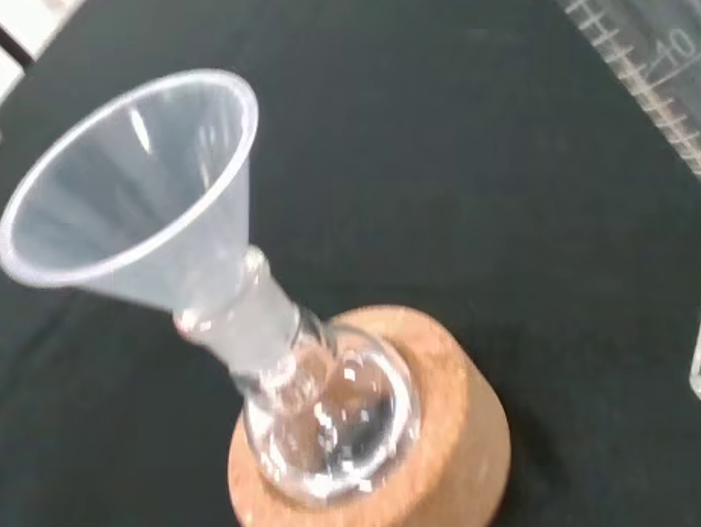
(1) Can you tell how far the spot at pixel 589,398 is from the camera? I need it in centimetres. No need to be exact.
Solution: 26 cm
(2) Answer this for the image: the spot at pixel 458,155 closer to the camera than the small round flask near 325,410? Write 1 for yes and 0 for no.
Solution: 0
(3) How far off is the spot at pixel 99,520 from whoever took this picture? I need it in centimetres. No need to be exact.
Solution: 34 cm
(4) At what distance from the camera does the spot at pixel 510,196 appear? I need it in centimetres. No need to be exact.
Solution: 34 cm
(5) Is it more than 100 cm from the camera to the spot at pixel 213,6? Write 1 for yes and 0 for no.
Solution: 0
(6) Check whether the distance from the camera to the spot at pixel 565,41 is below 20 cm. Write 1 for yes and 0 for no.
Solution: 0
